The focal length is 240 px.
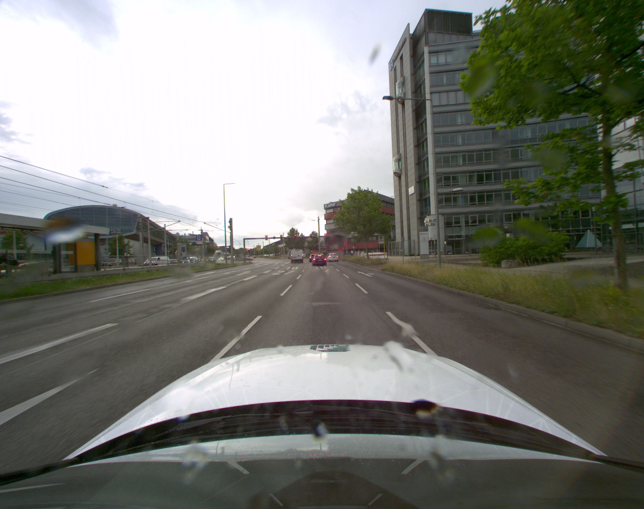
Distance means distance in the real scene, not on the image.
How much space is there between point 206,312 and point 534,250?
20896 mm

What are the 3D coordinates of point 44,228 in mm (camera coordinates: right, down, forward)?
(-13855, -1213, 11831)

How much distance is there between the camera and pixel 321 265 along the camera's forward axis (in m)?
30.1

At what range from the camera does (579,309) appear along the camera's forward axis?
5.06 m

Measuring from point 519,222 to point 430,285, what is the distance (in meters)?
39.9

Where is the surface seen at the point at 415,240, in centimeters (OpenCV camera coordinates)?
(1677, -239, 4560)

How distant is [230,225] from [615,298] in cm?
3956

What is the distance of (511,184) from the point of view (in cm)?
661

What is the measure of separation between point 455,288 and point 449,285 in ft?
1.92

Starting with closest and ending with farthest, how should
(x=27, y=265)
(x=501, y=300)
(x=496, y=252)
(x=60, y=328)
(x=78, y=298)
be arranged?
1. (x=60, y=328)
2. (x=501, y=300)
3. (x=78, y=298)
4. (x=27, y=265)
5. (x=496, y=252)

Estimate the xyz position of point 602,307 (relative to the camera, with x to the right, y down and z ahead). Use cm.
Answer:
(563, 109, 491)

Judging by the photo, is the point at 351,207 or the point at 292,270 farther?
the point at 351,207

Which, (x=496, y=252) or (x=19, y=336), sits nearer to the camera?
(x=19, y=336)

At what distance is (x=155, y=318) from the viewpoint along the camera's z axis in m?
5.97

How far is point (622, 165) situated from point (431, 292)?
5.82 m

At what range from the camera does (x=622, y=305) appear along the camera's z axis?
4.86 m

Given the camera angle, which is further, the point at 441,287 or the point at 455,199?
the point at 455,199

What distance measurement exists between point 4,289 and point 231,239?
28269 millimetres

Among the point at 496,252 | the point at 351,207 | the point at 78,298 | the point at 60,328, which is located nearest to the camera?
the point at 60,328

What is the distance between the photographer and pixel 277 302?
24.9 feet

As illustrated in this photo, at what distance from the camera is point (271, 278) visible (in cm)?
1503

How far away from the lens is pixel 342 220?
3077 cm

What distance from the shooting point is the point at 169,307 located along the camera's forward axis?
7137 millimetres
